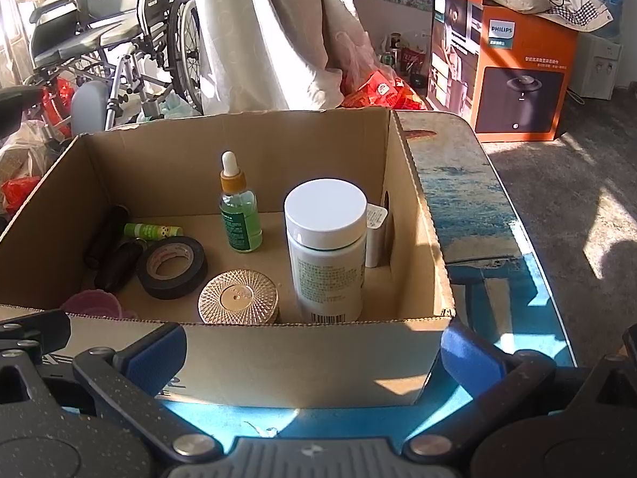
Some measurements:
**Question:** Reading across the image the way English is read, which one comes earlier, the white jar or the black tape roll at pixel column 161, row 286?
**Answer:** the black tape roll

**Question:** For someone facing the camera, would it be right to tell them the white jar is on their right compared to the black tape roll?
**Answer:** no

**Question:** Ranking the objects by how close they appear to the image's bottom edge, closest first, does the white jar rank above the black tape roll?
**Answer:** no

